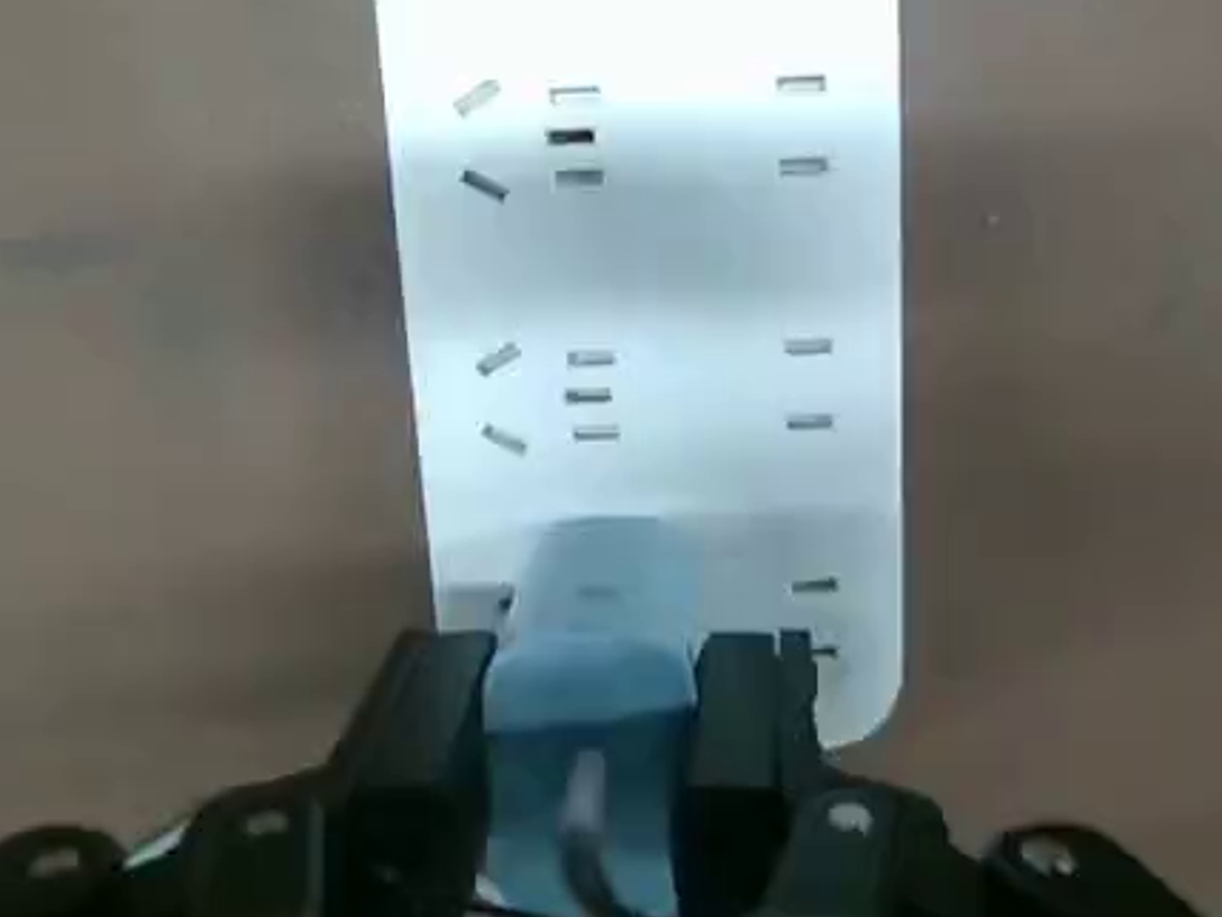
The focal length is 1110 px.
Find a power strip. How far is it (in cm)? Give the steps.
Location: (639, 158)
Edge pixels: (394, 200), (901, 193)
Span in pixels = sqrt((901 - 394)^2 + (200 - 193)^2) = 507 px
Actual span ≈ 7.9 cm
Distance = focal length * actual span / span in pixels = 1110 * 7.9 / 507 = 17.3 cm
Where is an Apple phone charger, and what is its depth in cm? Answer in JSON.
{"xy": [591, 667], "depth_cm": 12.9}
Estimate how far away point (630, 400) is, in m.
0.18
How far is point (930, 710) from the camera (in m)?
0.22
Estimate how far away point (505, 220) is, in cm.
17.1
